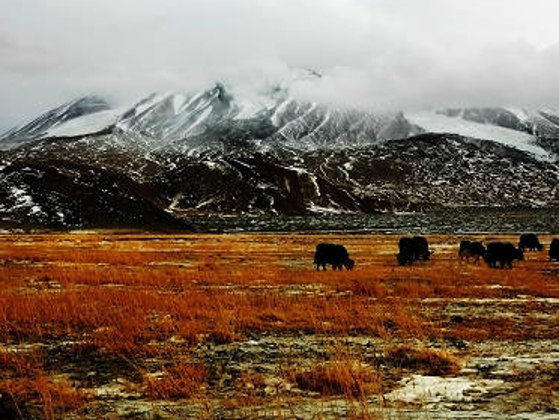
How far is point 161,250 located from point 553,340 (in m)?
50.4

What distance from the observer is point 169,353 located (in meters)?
14.4

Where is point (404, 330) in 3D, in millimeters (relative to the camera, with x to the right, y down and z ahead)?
(3191, 3051, 17041)

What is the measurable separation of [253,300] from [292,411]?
13.7m

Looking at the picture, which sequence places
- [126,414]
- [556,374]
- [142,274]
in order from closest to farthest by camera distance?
1. [126,414]
2. [556,374]
3. [142,274]

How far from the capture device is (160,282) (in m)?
30.5

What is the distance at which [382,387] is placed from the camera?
37.1 ft

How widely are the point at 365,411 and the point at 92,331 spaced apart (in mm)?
9757

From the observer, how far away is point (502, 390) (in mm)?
11134

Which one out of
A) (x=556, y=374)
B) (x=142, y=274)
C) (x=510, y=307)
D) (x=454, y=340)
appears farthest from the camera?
(x=142, y=274)

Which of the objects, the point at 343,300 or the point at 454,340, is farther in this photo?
the point at 343,300

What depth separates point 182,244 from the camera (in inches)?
3089

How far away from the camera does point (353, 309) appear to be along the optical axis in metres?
21.0

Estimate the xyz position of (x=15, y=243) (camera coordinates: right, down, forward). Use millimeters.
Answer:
(-29523, 3689, 76920)

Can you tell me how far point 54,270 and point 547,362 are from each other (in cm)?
2956

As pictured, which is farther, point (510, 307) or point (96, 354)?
point (510, 307)

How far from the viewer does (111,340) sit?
15.2m

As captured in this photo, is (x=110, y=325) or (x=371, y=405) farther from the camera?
(x=110, y=325)

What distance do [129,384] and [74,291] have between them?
563 inches

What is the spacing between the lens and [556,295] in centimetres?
2597

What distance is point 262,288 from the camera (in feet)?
93.2

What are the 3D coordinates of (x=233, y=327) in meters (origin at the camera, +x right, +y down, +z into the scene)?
(-1.17, 3.03, 17.54)

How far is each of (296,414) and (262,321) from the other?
9125 mm
